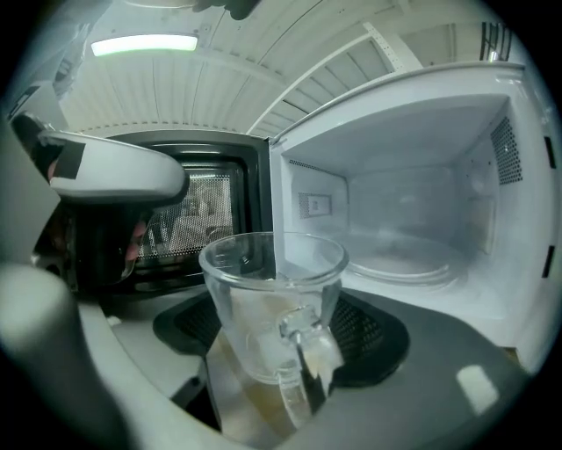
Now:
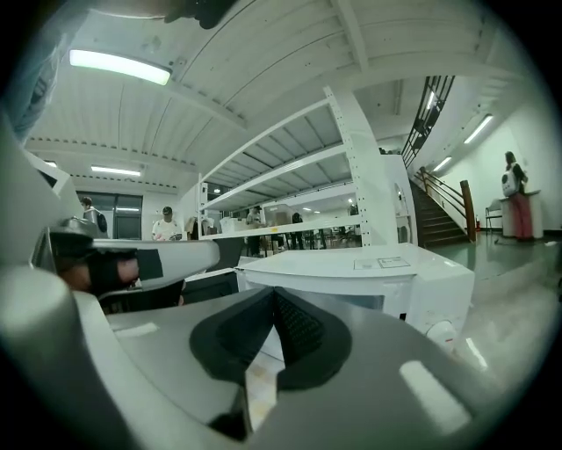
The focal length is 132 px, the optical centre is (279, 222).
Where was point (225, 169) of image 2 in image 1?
[267, 124]
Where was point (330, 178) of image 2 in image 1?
hidden
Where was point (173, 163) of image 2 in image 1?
[214, 130]
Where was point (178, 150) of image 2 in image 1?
[219, 115]
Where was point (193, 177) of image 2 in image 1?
hidden
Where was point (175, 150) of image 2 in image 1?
[215, 117]
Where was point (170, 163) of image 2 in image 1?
[212, 129]
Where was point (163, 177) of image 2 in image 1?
hidden
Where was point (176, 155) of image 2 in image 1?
[216, 120]
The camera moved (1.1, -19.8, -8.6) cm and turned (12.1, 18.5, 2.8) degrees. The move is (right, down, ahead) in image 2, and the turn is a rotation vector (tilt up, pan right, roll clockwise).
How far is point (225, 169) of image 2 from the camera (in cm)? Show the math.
In image 1: (267, 124)
Lens distortion: too large to triangulate
Depth by eye ≈ 151.1 cm
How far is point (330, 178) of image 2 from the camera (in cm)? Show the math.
In image 1: hidden, so can't triangulate
Depth by eye ≈ 115.5 cm
